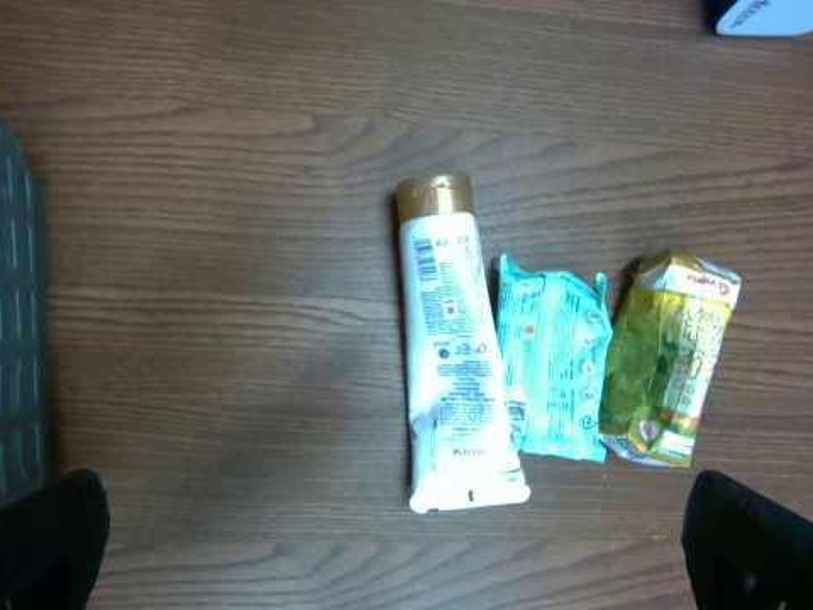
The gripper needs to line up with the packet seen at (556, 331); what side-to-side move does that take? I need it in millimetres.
Right: 112 millimetres.

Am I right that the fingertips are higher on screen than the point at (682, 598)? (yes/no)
Yes.

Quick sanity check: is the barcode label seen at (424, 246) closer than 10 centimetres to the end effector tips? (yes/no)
No.

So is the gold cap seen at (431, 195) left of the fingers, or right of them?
Right.

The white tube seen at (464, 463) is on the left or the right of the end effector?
Right.

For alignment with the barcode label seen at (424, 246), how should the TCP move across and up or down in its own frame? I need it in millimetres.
Right: 23 millimetres and down: 42 millimetres.

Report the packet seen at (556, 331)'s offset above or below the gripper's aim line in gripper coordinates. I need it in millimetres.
Down: 101 millimetres.

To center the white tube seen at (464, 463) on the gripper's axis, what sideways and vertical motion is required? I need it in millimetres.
Right: 49 millimetres and down: 164 millimetres.

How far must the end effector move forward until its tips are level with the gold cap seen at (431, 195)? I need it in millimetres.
About 256 millimetres.

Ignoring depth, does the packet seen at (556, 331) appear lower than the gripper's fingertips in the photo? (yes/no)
No.

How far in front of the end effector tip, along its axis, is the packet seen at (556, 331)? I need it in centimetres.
About 24.6 centimetres.

